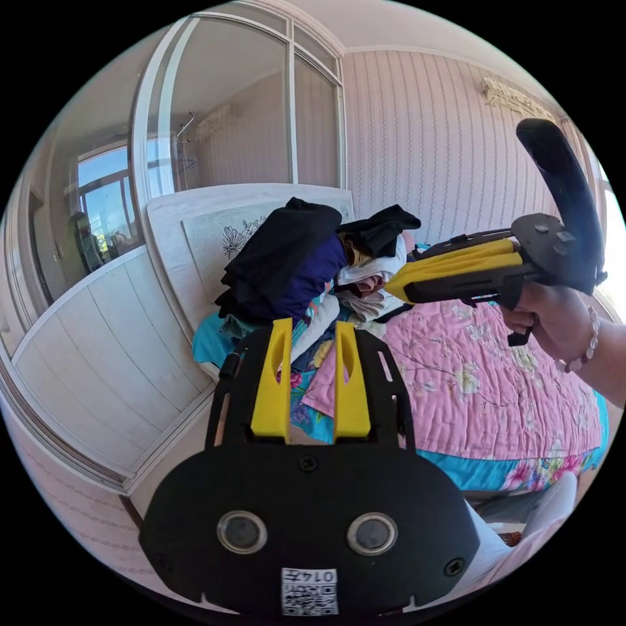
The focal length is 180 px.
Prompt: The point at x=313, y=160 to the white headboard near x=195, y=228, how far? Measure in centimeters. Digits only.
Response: 220.6

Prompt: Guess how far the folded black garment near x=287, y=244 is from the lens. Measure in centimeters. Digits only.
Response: 44.9

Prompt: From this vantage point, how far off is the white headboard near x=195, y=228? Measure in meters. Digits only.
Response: 0.619

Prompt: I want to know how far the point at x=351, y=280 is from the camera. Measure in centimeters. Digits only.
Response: 60.8

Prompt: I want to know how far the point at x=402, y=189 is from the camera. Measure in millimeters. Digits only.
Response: 1636

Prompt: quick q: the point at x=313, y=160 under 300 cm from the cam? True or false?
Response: True

